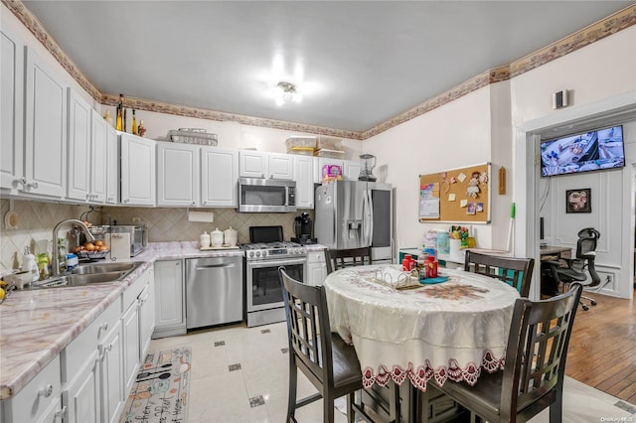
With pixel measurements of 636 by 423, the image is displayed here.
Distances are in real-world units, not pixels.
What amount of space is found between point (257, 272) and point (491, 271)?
8.15ft

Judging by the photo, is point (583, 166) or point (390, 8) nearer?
point (390, 8)

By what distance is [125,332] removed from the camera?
1.80 meters

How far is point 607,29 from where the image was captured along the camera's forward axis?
2057 millimetres

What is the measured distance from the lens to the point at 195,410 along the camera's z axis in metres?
1.87

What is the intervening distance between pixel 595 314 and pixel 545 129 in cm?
272

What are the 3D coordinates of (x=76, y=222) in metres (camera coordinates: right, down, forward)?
(-1.70, 0.08, 1.92)

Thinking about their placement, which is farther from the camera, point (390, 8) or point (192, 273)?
point (192, 273)

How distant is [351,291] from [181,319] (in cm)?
233

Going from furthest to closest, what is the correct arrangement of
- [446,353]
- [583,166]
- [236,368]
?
[583,166] > [236,368] > [446,353]

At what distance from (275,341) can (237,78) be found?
2.80m

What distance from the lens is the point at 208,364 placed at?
243 centimetres

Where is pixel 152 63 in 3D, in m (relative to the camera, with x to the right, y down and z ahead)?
(-1.57, -1.41, 2.59)

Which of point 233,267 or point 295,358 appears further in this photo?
point 233,267

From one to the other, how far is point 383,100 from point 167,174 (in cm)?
277

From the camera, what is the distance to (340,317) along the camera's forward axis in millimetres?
1522

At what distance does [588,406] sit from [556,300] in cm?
155

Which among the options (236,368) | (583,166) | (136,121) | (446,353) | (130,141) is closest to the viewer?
(446,353)

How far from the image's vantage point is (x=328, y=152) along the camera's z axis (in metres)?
4.21

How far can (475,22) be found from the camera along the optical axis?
2.06 metres

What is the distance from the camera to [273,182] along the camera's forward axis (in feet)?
12.0

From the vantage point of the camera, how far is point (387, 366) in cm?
129

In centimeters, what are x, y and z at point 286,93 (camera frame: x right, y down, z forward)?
(-36, -135, 314)
